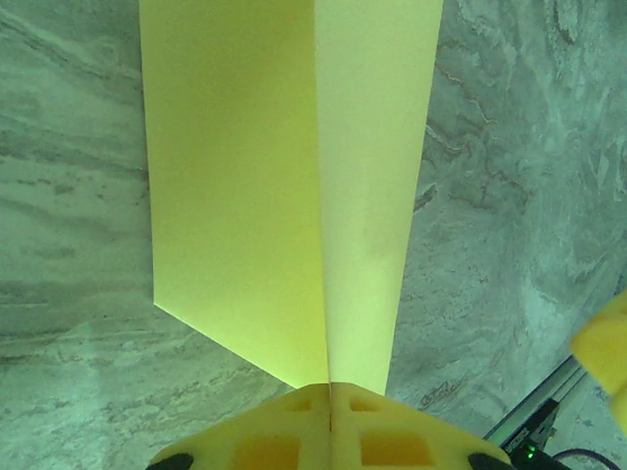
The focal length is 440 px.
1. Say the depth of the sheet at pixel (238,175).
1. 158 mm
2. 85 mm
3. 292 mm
2
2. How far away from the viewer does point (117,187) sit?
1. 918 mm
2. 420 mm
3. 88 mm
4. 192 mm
3
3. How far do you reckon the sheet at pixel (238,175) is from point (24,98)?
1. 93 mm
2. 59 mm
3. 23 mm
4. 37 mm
4
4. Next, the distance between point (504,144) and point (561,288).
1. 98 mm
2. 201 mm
2
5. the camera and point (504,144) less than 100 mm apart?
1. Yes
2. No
2
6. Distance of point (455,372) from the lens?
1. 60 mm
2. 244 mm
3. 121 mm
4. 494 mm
2
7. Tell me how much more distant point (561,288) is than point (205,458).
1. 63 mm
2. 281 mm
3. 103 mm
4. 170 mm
2
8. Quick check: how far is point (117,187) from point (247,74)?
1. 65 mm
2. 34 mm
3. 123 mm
2
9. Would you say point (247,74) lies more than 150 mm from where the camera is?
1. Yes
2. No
2
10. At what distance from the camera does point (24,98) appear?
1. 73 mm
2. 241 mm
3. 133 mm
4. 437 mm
1
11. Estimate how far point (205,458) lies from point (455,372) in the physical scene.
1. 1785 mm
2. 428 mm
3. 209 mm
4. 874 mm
3
